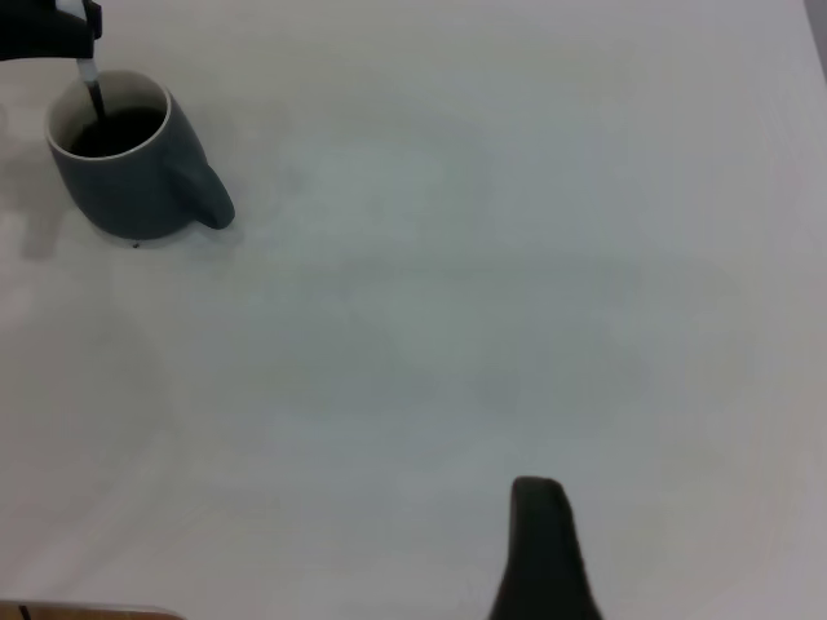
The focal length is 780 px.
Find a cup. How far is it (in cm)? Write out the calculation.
Position in the image: (142, 193)
Edges: (73, 197), (193, 131)
Apparent size = √((193 − 73)² + (197 − 131)²) = 137 px
Actual size ≈ 9.5 cm
Depth = focal length × actual size / apparent size = 780 × 9.5 / 137 = 54.1 cm
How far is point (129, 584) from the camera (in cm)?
45.3
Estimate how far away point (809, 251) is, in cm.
56.1
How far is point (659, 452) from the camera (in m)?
0.489
